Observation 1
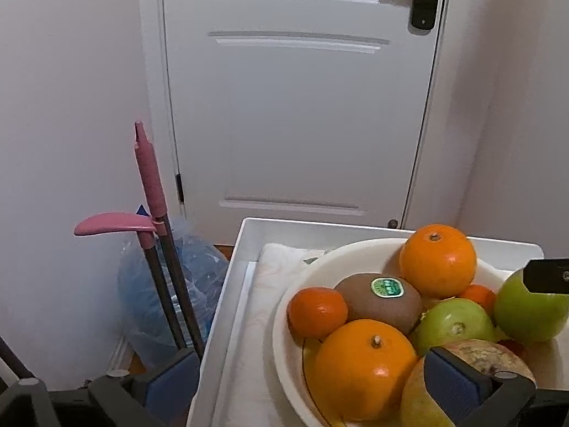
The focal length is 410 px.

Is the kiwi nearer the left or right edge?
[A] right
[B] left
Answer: [A]
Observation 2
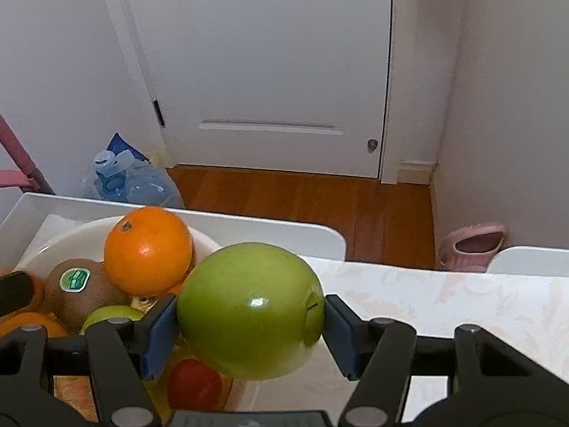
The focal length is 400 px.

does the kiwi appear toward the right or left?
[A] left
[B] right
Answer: [A]
